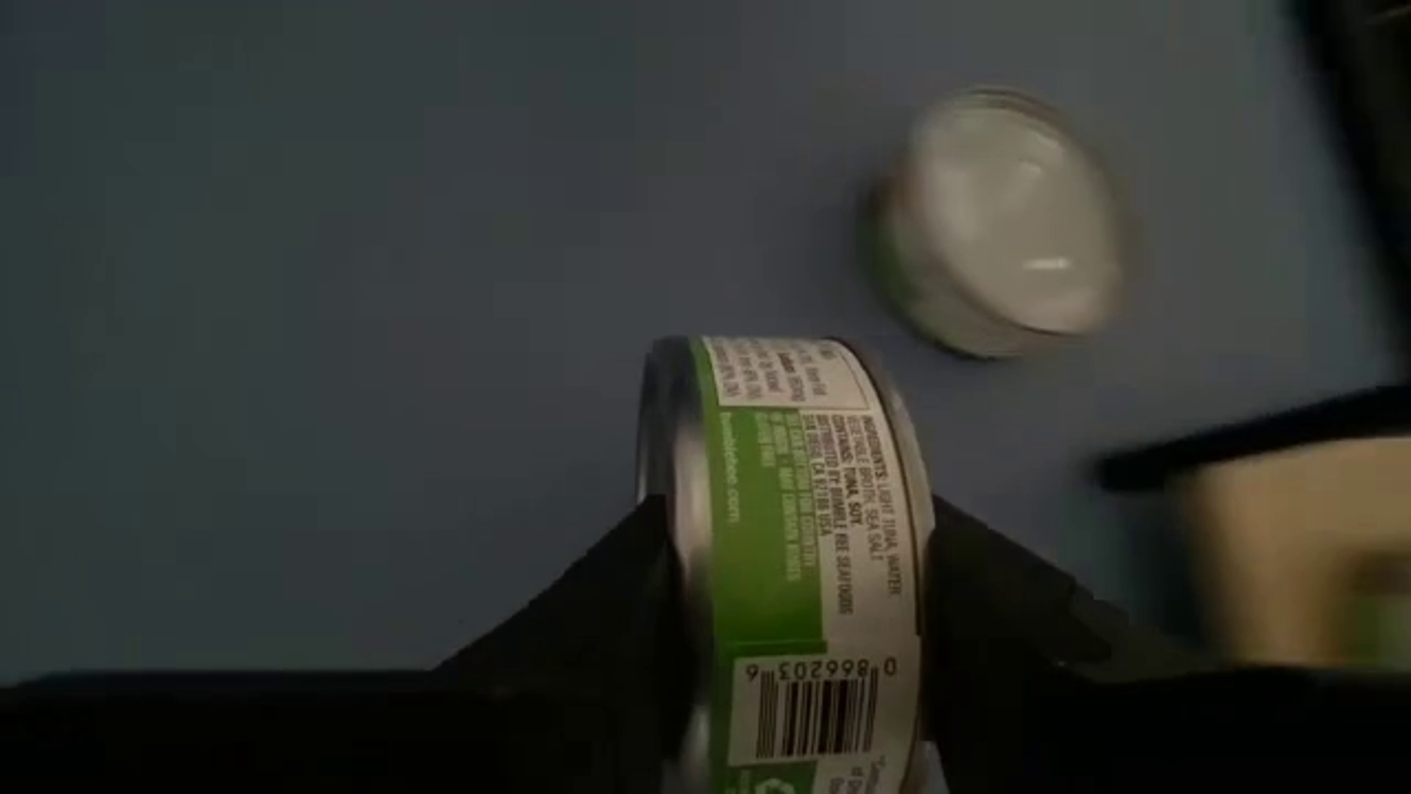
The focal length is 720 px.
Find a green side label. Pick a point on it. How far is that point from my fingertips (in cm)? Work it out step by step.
Where the fingertips would meet: at (782, 525), depth ≈ 10.9 cm
Green side label: at (816, 684), depth ≈ 8.4 cm
Forward = object depth - fingertip depth = 8.4 - 10.9 = -2.5 cm
Right of the fingertips ≈ 0.2 cm
Down from the fingertips ≈ 1.4 cm
Distance = √(forward² + right² + down²) = √((-2.5)² + 0.2² + 1.4²) = 2.9 cm
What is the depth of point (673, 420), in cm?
9.8
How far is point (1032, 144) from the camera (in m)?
0.236
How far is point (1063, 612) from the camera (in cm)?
6.8
